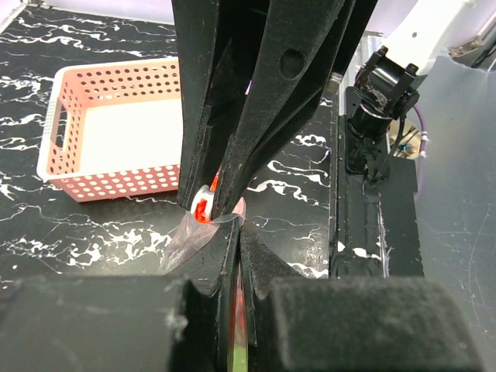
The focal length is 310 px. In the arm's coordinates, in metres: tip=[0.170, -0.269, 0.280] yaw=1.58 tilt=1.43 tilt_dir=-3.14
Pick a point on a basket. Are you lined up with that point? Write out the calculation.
Basket: pixel (112, 139)
Spot straight below the gripper: (228, 316)
Error right in the picture ≈ -0.202 m
Error up in the picture ≈ 0.268 m
Picture right, in the arm's axes = (cos(yaw), sin(yaw)) = (cos(1.58), sin(1.58)) = (-0.009, 1.000)
Picture up, in the arm's axes = (-sin(yaw), cos(yaw)) = (-1.000, -0.009)
Move = error right × picture right + error up × picture up = -0.202 × (-0.009, 1.000) + 0.268 × (-1.000, -0.009) = (-0.266, -0.204) m
New position = tip + move = (0.170, -0.269) + (-0.266, -0.204) = (-0.096, -0.473) m
Length of the move = √((-0.266)² + (-0.204)²) = 0.335 m
Lined up (within 0.02 m)? 0.335 ≥ 0.02, so no
